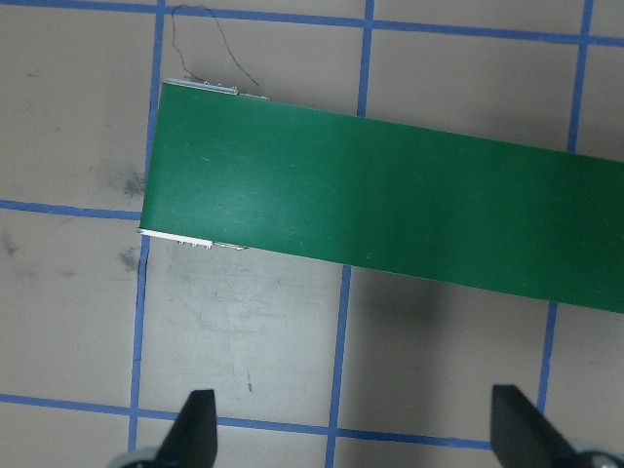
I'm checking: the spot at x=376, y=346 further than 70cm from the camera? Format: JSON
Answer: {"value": false}
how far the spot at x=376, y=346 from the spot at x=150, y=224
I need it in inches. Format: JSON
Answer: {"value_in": 11.4}
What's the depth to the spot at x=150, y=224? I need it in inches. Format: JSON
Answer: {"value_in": 18.2}
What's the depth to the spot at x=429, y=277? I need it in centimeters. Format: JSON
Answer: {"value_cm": 45.5}
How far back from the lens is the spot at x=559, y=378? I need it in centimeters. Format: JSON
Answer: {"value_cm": 52.9}
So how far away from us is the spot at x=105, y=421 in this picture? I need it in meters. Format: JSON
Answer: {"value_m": 0.548}
